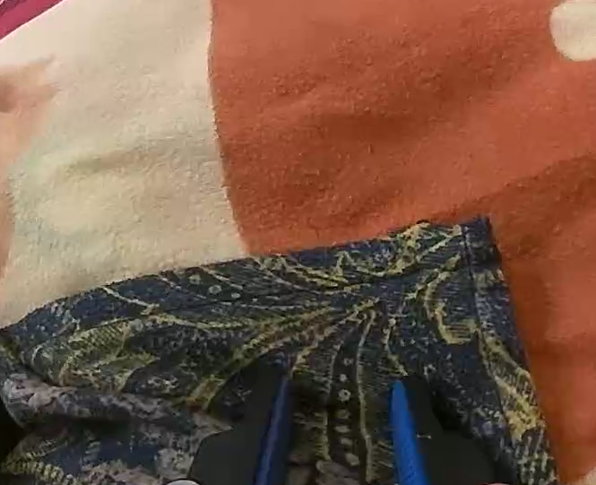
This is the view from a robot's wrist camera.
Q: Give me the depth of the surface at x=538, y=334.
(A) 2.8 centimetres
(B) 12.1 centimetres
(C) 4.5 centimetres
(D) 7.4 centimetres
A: (B)
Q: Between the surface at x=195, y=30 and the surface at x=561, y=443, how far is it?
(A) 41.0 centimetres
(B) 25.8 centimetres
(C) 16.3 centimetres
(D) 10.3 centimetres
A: (C)
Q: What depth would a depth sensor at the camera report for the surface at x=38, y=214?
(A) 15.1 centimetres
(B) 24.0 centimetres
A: (A)
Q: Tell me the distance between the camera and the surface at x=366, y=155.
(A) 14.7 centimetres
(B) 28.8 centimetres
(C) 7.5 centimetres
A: (A)
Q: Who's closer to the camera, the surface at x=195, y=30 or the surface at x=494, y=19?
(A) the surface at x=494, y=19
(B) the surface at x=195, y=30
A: (A)
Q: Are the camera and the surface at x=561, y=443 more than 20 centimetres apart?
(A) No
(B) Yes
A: (A)
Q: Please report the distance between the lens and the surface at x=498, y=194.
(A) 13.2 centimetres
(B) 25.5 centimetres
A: (A)
